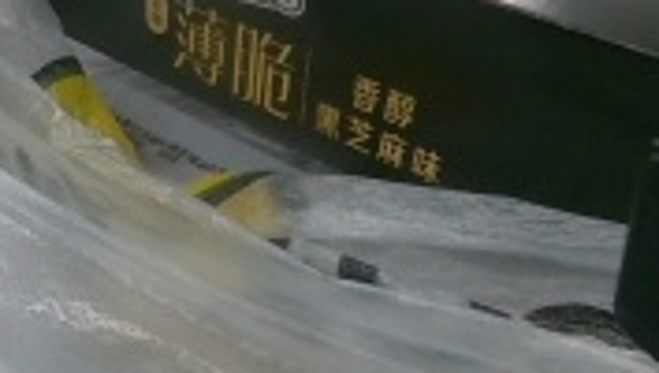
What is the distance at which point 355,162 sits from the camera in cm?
21.3

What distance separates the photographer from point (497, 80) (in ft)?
0.61

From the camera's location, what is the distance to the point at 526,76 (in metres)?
0.18

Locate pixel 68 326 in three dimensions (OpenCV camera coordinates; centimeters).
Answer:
(-5.8, 3.2, 17.6)

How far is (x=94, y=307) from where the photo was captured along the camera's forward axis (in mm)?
179

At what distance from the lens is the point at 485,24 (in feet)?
0.59

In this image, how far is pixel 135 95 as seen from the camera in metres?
0.24

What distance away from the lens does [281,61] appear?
21.0 centimetres

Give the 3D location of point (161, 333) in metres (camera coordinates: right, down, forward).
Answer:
(-0.037, 0.032, 0.176)

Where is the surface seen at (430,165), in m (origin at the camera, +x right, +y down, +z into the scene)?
(0.023, -0.005, 0.204)

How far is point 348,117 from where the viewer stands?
0.21m

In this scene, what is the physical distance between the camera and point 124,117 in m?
0.23
